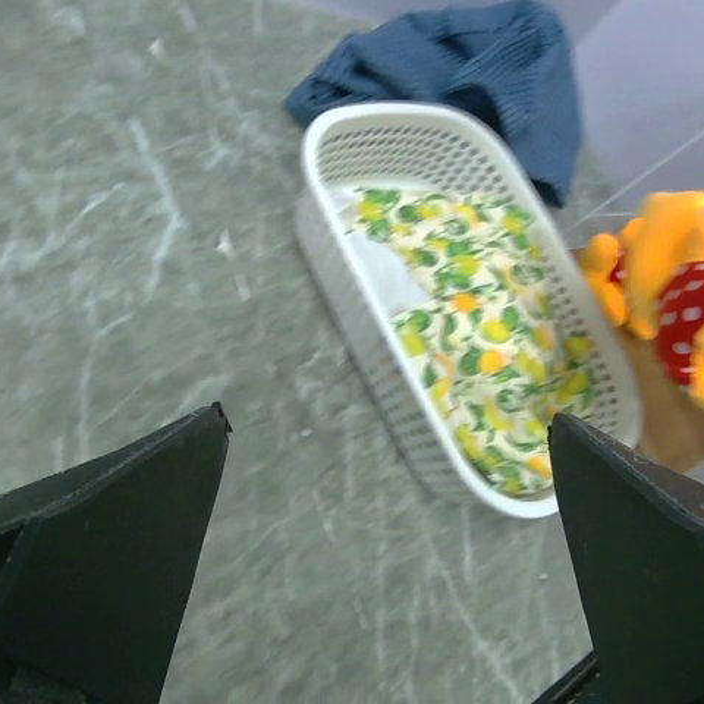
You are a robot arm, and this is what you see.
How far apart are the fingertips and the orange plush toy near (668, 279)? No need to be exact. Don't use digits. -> Thirty-one centimetres.
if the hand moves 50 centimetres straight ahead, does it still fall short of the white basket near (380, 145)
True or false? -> False.
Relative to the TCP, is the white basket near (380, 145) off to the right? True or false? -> False.
